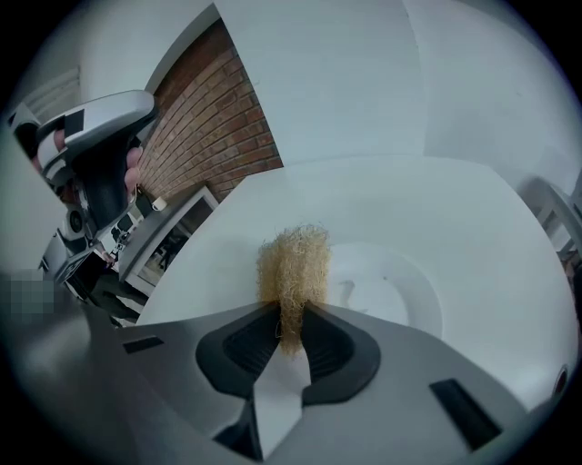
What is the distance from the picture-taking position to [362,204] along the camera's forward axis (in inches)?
7.81

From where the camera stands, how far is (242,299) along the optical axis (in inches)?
5.96

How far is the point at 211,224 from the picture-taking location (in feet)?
0.983

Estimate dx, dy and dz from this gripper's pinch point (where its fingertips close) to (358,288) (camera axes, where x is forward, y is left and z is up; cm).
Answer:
(1.8, -7.4, -0.3)

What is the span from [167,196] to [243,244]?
1576mm

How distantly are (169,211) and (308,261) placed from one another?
3.210ft

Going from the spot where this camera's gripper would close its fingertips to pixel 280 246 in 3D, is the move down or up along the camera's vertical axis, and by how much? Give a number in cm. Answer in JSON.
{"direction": "up", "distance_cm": 4.3}

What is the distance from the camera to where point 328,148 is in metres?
0.326

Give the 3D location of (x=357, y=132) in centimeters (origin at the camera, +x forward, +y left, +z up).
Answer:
(26.9, -15.9, 24.4)

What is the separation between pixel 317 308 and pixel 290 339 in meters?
0.041

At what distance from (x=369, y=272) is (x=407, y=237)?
7.2 cm

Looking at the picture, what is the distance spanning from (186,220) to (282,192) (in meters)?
1.575

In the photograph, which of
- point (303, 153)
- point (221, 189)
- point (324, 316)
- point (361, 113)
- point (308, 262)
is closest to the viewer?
point (324, 316)

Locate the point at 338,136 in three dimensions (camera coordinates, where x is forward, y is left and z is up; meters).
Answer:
(0.293, -0.117, 0.242)

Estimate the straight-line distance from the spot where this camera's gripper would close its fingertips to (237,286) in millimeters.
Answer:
89

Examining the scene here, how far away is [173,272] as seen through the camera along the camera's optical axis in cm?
22.8

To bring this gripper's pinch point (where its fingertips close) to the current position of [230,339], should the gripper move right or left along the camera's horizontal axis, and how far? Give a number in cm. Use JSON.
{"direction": "left", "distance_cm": 2.1}

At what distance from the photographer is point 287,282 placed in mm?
99

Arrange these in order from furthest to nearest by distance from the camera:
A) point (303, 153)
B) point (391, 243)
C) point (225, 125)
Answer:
point (225, 125) → point (303, 153) → point (391, 243)

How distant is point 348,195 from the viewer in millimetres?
222

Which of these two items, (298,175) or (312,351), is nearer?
(312,351)

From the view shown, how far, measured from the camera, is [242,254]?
0.665 feet

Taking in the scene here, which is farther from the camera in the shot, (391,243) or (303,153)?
(303,153)

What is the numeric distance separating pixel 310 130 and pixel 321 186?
6.94 inches

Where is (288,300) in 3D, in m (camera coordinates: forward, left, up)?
(0.099, 0.002, -0.051)

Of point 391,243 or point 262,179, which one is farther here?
point 262,179

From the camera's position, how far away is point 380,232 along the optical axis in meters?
0.158
